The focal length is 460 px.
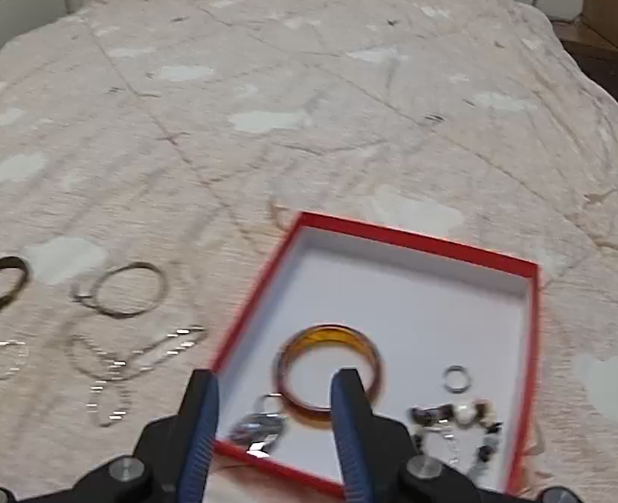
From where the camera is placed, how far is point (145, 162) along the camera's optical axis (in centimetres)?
54.3

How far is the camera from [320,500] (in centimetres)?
24.6

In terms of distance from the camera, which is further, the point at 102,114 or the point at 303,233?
the point at 102,114

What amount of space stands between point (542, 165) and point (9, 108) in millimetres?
937

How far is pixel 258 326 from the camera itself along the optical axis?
344 millimetres

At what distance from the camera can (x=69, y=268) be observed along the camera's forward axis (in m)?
0.400

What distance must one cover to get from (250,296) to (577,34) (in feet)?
5.651

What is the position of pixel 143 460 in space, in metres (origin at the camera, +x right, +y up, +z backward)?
(-0.030, -0.039, -0.076)

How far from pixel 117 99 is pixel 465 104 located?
0.565 m

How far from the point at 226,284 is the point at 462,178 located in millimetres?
284

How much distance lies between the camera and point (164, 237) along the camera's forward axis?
1.409ft

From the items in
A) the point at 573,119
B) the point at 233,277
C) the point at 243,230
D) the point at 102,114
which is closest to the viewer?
the point at 233,277

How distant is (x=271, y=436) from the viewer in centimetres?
28.5

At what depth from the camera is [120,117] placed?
647 millimetres

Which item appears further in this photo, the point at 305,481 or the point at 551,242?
the point at 551,242

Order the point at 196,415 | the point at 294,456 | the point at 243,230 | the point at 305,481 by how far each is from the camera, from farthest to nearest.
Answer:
the point at 243,230 > the point at 294,456 > the point at 305,481 > the point at 196,415

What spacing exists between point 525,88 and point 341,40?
0.379 meters

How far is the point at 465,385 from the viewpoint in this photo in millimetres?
304

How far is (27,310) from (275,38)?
2.488 feet

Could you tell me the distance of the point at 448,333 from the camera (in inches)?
13.29

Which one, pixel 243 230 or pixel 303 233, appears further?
pixel 243 230

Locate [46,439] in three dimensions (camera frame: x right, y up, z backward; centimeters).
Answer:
(-18.9, -13.7, -27.3)

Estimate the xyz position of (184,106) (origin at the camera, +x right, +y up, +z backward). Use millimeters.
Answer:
(-187, 223, -661)
